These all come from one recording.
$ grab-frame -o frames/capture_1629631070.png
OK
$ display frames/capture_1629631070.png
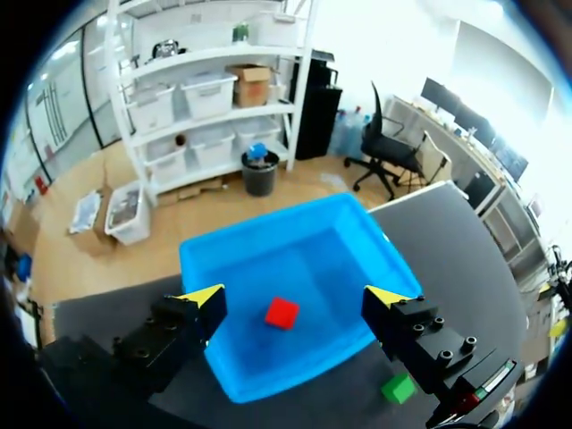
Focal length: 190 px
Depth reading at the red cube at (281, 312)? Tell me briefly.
Looks like 18.4 cm.

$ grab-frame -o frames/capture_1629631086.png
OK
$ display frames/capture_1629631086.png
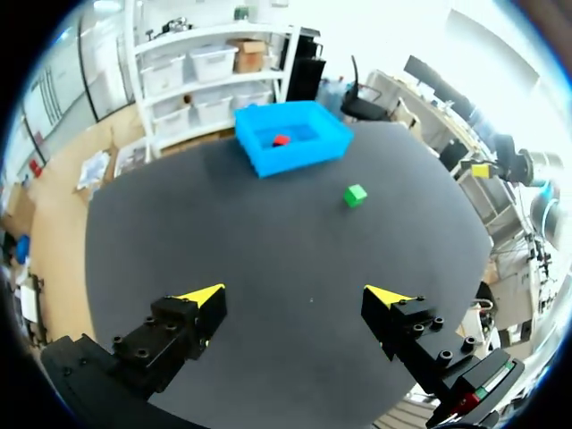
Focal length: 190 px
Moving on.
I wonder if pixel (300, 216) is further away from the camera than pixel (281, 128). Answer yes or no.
no

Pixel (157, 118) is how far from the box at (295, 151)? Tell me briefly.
Straight line: 134.0 cm.

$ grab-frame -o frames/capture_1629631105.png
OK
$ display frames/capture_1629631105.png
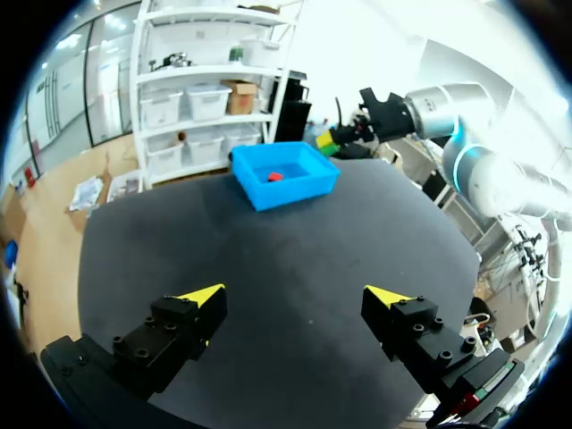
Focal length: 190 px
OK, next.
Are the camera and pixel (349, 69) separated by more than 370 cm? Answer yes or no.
no

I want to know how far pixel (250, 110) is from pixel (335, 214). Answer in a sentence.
They're about 128.0 cm apart.

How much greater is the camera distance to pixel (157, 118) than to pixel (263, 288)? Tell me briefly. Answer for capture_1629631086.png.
Close to 71.6 cm.

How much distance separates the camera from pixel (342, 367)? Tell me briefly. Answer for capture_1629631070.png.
Looks like 17.3 cm.

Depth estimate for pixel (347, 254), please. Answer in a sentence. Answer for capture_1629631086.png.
The camera is 31.5 cm from pixel (347, 254).

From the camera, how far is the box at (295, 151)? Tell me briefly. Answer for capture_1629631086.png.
Around 34.3 cm.

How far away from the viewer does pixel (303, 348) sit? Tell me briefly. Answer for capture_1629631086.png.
About 22.4 cm from the camera.

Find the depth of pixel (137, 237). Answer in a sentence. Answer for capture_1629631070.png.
It's about 93.8 cm away.

